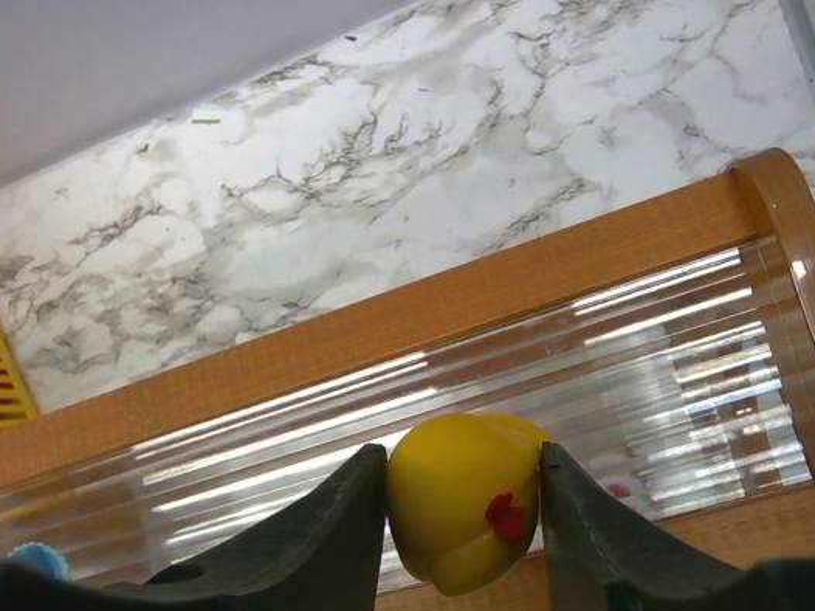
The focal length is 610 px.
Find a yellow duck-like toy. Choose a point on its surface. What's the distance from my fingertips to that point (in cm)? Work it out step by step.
Where the fingertips would meet: pixel (462, 456), depth: about 14.9 cm
Yellow duck-like toy: pixel (464, 469), depth: about 12.5 cm
Ahead = object depth - fingertip depth = 12.5 - 14.9 = -2.4 cm
Right of the fingertips: about 0.1 cm
Down from the fingertips: about 0.0 cm
Straight-line distance = sqrt(ahead^2 + right^2 + down^2) = sqrt((-2.4)^2 + 0.1^2 + 0.0^2) = 2.4 cm
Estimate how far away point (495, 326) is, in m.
0.174
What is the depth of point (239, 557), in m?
0.080
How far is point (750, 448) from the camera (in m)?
0.172
